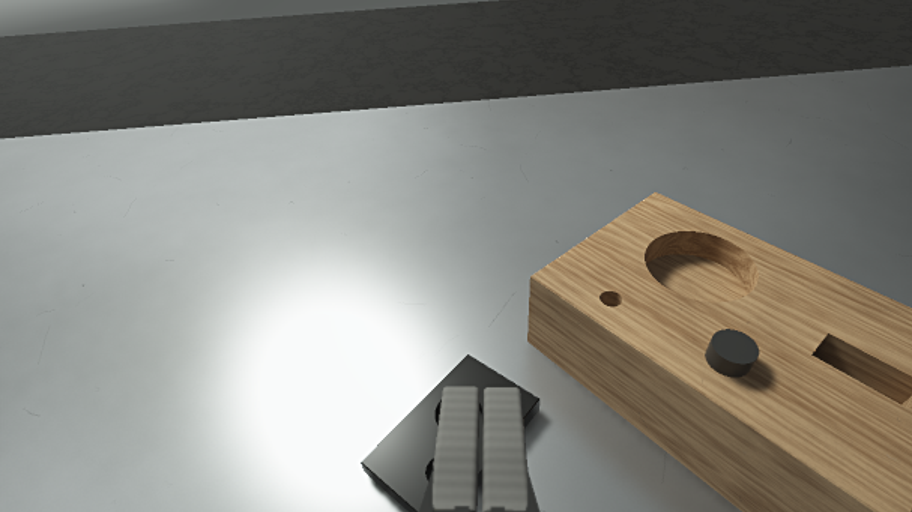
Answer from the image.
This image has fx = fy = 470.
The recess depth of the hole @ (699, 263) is 13 mm.
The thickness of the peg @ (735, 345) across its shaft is 14 mm.
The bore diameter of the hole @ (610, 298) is 9 mm.
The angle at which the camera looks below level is 40 deg.
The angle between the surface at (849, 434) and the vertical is 90 deg.
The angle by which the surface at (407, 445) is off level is 0 deg.
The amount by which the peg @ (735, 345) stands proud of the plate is 7 mm.
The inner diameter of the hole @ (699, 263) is 44 mm.
